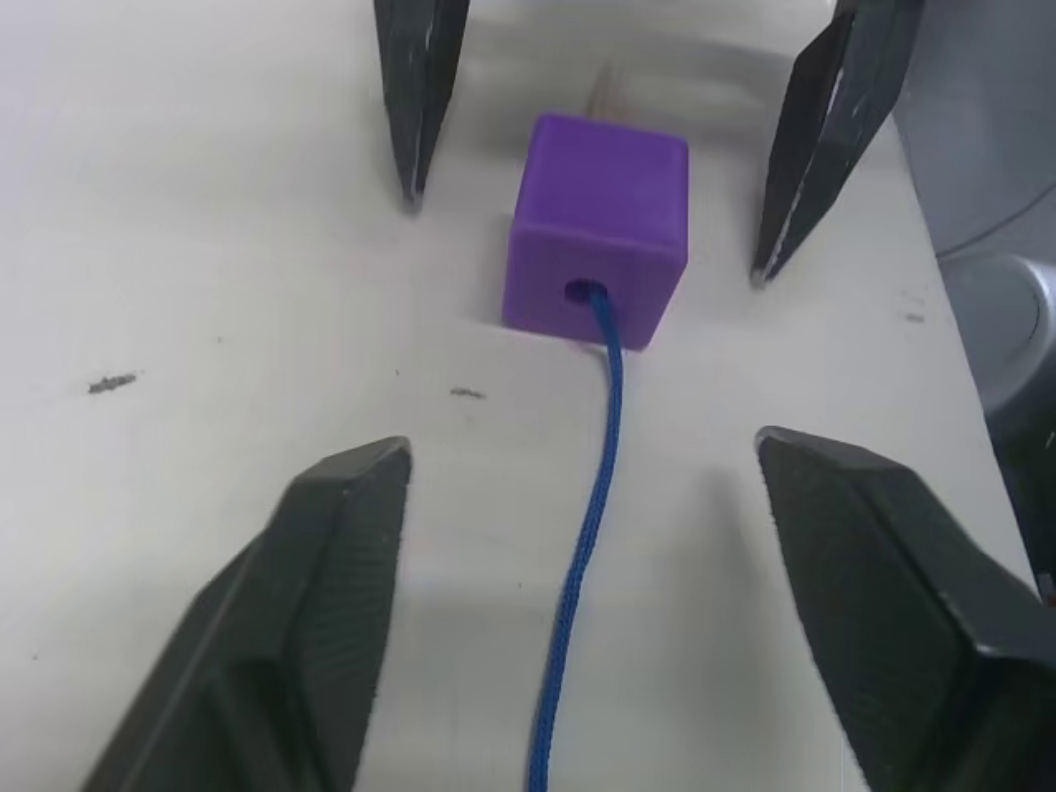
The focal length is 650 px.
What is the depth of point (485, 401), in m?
0.12
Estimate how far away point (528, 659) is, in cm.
9.8
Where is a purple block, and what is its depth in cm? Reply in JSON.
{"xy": [603, 205], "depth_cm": 10.1}
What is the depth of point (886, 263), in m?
0.14
